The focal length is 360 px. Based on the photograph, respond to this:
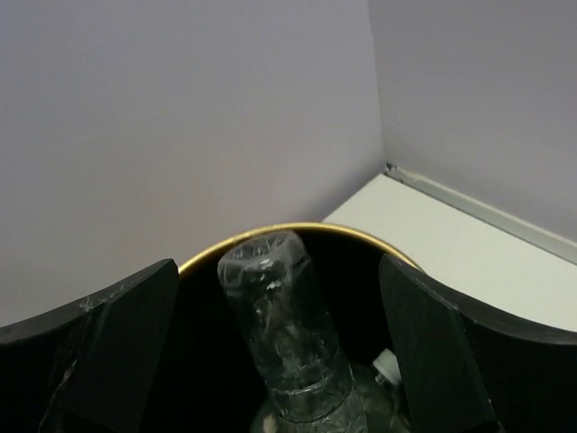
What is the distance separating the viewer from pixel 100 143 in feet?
1.256

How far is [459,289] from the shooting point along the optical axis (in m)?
0.475

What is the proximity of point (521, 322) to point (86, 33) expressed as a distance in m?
0.405

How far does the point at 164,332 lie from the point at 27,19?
0.330 meters

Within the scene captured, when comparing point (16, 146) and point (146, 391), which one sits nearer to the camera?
point (146, 391)

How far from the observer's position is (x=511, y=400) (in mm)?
62

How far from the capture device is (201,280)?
0.277 m

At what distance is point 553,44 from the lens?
1.192 ft

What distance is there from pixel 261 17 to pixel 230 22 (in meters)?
0.042

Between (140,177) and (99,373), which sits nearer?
(99,373)

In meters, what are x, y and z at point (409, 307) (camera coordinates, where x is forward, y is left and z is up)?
(0.111, -0.037, -0.027)

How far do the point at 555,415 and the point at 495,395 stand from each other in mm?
11

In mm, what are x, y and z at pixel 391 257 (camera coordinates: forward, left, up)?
(140, -40, -15)

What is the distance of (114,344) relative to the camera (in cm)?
9.5

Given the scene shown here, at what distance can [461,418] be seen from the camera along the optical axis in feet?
0.258

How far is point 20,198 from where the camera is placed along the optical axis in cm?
36.1

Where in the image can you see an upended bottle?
[280,335]

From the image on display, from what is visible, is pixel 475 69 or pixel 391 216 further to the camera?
pixel 391 216
